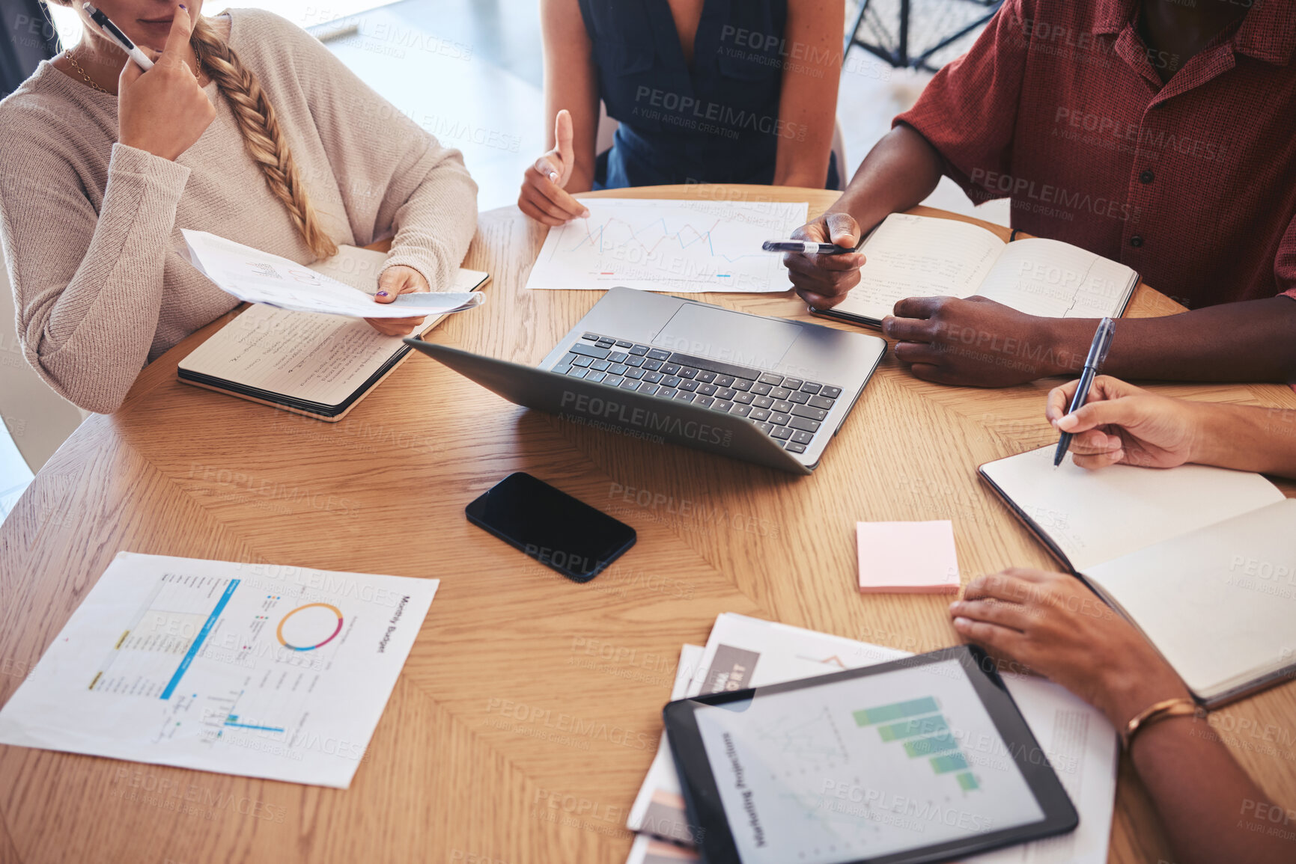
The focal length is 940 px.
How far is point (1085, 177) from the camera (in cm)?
105.3
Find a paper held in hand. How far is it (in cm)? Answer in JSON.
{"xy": [303, 284], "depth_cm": 80.2}
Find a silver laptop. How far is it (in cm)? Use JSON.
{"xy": [693, 377], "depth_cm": 77.3}
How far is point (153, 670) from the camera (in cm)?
61.5
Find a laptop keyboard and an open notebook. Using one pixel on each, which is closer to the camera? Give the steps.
Laptop keyboard: pixel (705, 385), depth: about 76.4 cm
Open notebook: pixel (981, 272), depth: about 89.7 cm
Depths: 76.4 < 89.7
Closer to the camera: laptop keyboard
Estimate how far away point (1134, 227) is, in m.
1.018
